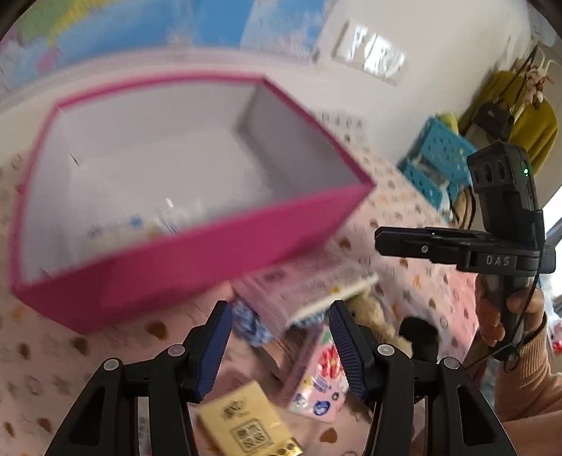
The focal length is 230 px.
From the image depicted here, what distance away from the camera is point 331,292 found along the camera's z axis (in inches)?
7.42

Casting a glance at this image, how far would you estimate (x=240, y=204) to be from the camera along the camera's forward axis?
10.57 inches

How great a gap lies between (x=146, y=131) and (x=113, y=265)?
0.811 feet

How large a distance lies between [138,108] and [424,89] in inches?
29.27

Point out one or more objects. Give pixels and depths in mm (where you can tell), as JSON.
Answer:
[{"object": "blue perforated basket", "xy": [436, 162], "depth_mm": 720}, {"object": "gold sachet", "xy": [249, 433], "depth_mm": 110}, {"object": "pink flowered packet", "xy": [319, 377], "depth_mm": 139}, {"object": "open pink box", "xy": [189, 260], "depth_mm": 128}, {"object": "peach sleeve", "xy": [539, 381]}]

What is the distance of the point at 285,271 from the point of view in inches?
8.81

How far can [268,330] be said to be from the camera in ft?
0.563

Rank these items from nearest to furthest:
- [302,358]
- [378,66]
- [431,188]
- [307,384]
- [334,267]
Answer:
[307,384]
[302,358]
[334,267]
[378,66]
[431,188]

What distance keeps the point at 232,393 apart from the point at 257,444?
4.3 cm

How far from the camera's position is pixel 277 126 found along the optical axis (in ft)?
0.984

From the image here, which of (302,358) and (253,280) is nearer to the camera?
(302,358)

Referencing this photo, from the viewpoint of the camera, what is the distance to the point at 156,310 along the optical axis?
0.167 metres

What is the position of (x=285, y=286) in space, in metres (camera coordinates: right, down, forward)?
(0.004, 0.052, 0.200)

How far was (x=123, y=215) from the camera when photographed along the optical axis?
0.669 ft

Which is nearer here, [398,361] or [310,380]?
[398,361]

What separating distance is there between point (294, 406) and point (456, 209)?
3.895 ft

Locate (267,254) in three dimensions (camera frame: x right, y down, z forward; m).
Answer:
(-0.011, 0.022, 0.193)

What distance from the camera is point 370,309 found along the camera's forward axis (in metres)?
0.191
